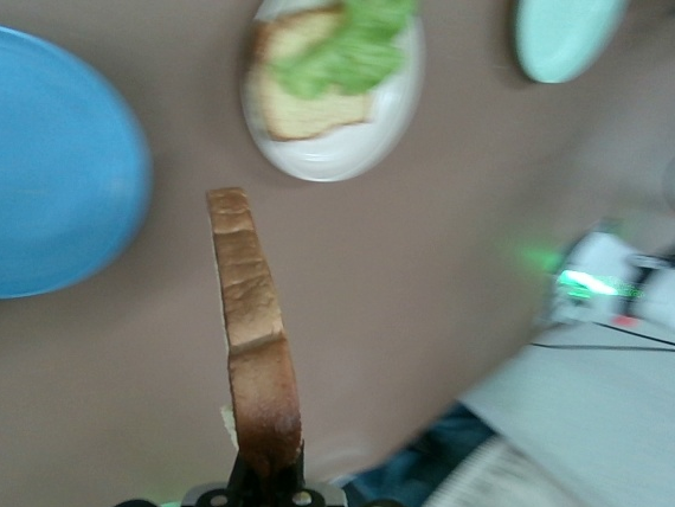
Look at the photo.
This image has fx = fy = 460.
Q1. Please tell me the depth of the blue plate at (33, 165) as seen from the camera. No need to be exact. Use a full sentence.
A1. In this image, the depth of the blue plate at (33, 165) is roughly 353 mm.

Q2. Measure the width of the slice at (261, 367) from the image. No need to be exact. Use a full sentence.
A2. The slice at (261, 367) measures 16 mm across.

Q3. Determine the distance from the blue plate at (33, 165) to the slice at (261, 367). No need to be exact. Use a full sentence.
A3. The estimated distance from the slice at (261, 367) to the blue plate at (33, 165) is 324 mm.

